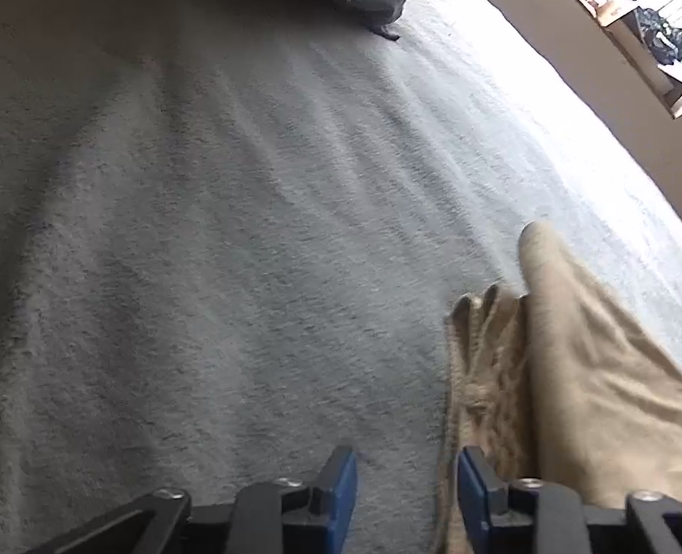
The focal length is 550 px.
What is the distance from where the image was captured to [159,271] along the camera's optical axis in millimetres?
164

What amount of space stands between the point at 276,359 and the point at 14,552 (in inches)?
4.00

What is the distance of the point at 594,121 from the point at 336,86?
73.6cm

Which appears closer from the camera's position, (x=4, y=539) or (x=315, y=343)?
(x=4, y=539)

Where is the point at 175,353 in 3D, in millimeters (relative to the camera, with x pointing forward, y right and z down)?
(152, -49, 21)

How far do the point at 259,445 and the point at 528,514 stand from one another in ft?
0.275

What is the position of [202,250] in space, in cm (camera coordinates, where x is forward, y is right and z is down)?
(17.9, -4.7, -0.9)

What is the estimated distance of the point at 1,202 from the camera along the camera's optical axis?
0.457 ft

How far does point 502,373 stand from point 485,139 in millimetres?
245

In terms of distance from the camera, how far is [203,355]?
0.516 feet

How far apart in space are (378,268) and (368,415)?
71mm

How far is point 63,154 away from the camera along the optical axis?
16.3 centimetres

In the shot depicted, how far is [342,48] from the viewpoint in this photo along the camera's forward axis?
0.338m

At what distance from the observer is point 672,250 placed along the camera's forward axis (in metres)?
0.727

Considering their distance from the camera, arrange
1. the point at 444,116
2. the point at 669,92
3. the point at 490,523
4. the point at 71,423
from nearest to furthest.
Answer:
the point at 490,523 < the point at 71,423 < the point at 444,116 < the point at 669,92

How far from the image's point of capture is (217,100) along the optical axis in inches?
8.97

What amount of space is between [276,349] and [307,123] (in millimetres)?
131

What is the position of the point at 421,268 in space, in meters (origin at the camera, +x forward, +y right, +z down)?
(0.252, 0.037, -0.004)

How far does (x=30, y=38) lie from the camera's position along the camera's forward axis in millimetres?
178

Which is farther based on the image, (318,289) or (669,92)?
(669,92)

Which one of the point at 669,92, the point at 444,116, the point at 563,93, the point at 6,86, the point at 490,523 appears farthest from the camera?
the point at 669,92

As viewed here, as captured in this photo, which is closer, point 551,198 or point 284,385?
point 284,385

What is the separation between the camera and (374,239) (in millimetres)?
242
